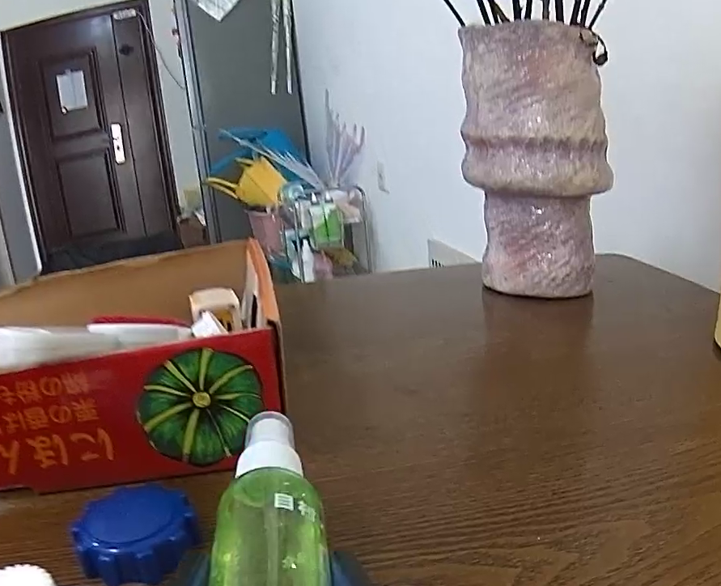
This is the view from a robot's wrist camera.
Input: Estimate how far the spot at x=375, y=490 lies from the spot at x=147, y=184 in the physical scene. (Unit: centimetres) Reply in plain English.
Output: From the spot at x=147, y=184 to the spot at x=375, y=490 it is 447.8 centimetres.
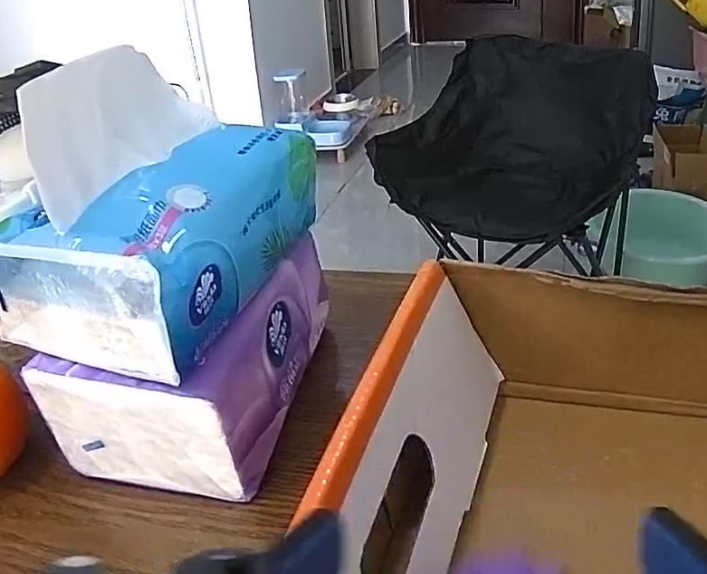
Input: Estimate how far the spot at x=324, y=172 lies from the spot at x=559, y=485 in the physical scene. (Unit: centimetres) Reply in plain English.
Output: From the spot at x=559, y=485 to the spot at x=324, y=172 it is 231.4 centimetres.
